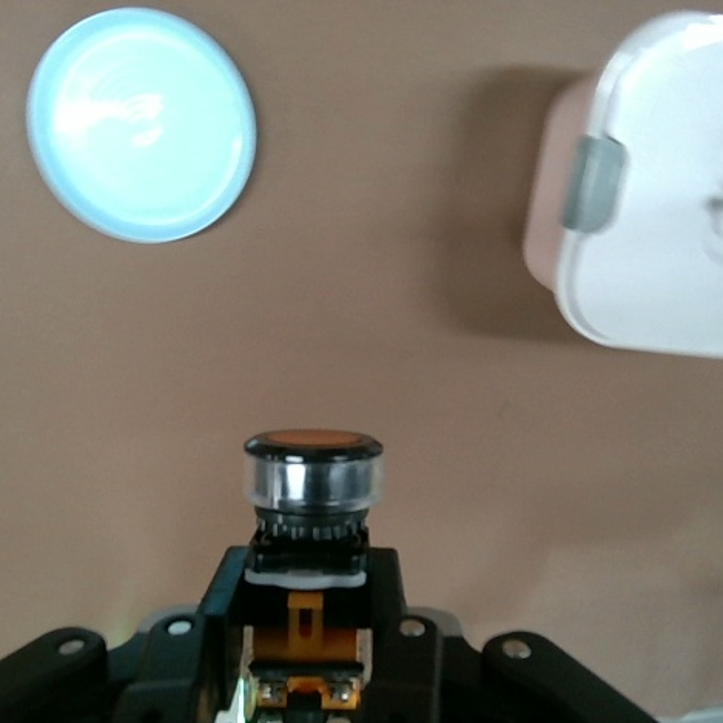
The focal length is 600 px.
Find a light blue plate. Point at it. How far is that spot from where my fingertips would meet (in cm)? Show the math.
Where the fingertips would meet: at (309, 602), depth ≈ 16.4 cm
Light blue plate: at (142, 122), depth ≈ 51.8 cm
Forward = object depth − fingertip depth = 51.8 − 16.4 = 35.4 cm
Right of the fingertips ≈ -16.8 cm
Down from the fingertips ≈ -28.4 cm
Distance = √(forward² + right² + down²) = √(35.4² + (-16.8)² + (-28.4)²) = 48.4 cm
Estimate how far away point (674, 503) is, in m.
0.73
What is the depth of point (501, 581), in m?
0.74
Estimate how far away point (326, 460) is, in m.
0.14
